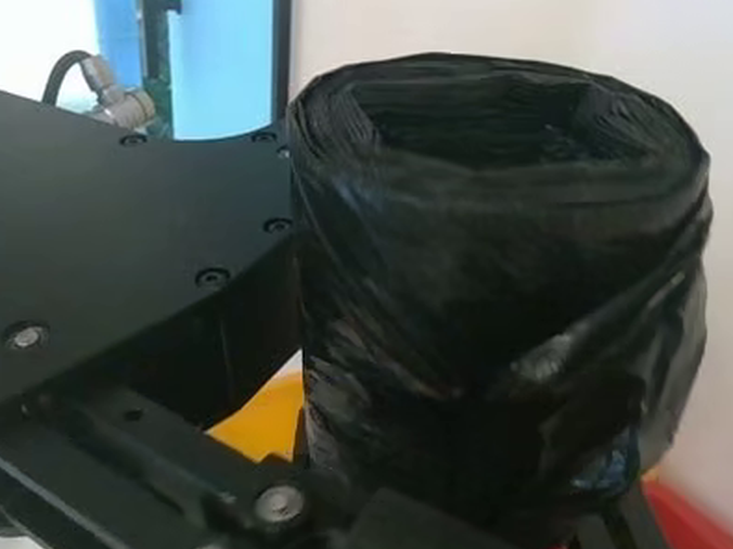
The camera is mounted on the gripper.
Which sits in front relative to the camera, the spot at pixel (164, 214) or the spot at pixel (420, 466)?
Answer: The spot at pixel (420, 466).
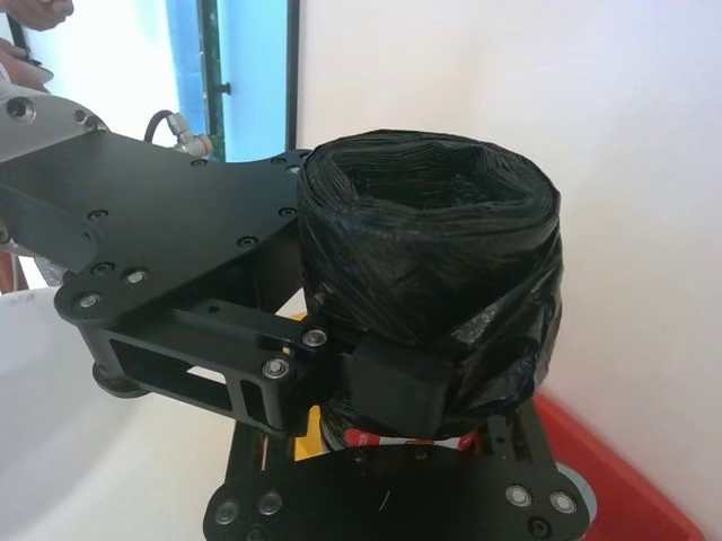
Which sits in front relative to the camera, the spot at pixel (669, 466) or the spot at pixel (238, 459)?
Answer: The spot at pixel (238, 459).
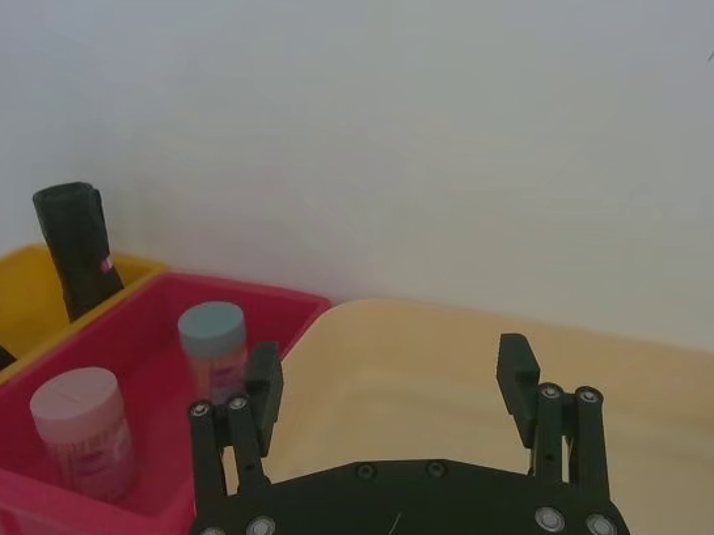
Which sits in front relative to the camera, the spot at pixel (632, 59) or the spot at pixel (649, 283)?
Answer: The spot at pixel (632, 59).
